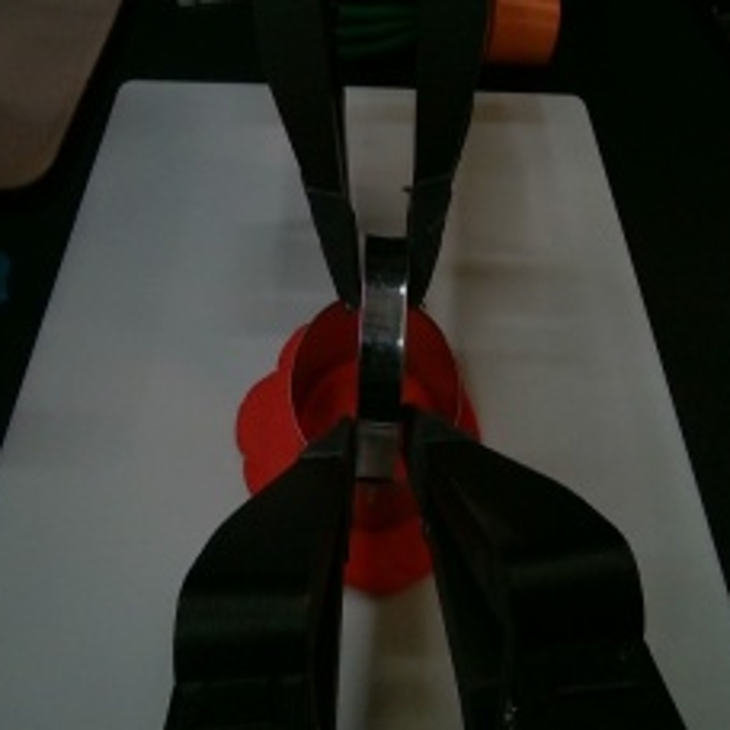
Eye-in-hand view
- Answer this for the image: the surface at column 408, row 100 closer to the camera than the surface at column 56, row 526?
- no
- How far does the surface at column 270, row 104 lie from the point of view of this shot? Give it in centimeters. Answer in a sentence.
- The depth is 28.3 centimetres.
- what is distance of the surface at column 11, row 497 to the camera
Give it in centimeters. Answer in a sentence.
- It's 18.8 centimetres away.
- Which one is closer to the lens, the surface at column 120, row 8 or the surface at column 68, row 276, in this image? Answer in a sentence.
- It's the surface at column 68, row 276.
